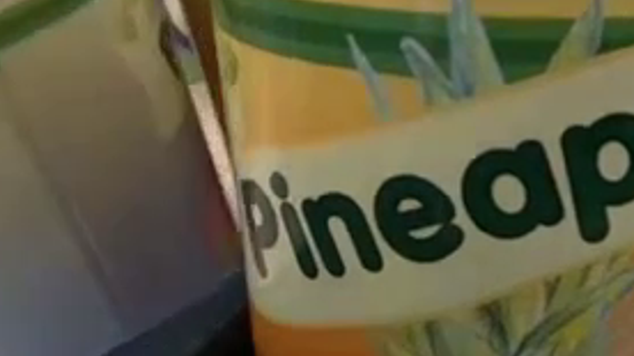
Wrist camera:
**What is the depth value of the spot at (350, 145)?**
Approximately 6.4 cm.

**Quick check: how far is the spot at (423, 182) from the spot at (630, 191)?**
I'd say 1.8 cm.

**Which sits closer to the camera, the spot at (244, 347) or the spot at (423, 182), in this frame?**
The spot at (423, 182) is in front.

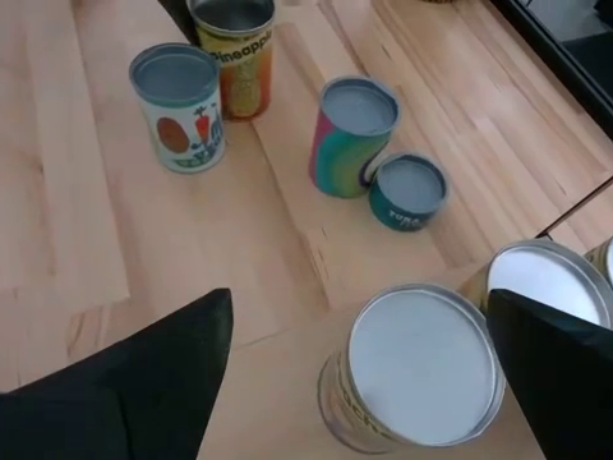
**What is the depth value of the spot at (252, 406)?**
Approximately 24.3 cm.

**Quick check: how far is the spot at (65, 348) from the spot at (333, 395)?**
I'd say 18.8 cm.

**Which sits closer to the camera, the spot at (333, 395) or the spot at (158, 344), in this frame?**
The spot at (158, 344) is in front.

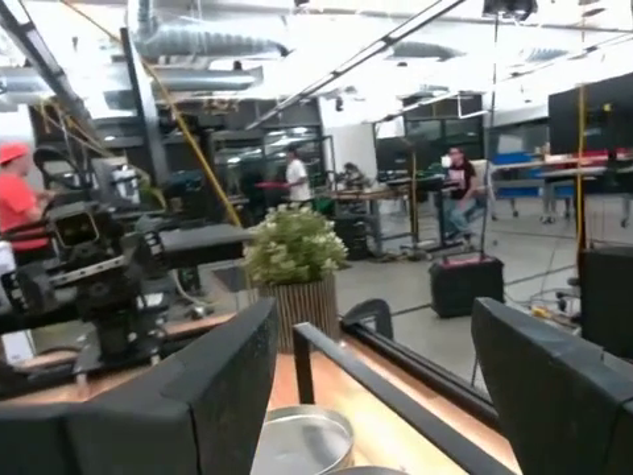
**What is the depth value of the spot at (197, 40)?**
Approximately 434.5 cm.

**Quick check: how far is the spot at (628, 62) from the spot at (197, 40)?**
I'd say 497.7 cm.

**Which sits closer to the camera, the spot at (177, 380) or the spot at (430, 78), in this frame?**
The spot at (177, 380) is in front.

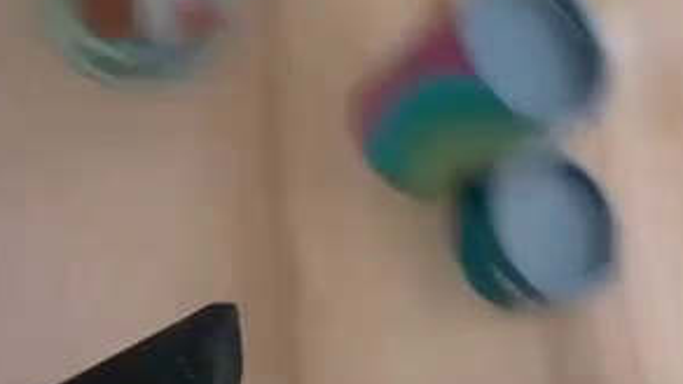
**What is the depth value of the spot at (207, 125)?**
Approximately 29.1 cm.

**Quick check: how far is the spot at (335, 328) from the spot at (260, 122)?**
I'd say 8.4 cm.

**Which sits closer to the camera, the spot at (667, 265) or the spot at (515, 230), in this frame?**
The spot at (515, 230) is in front.

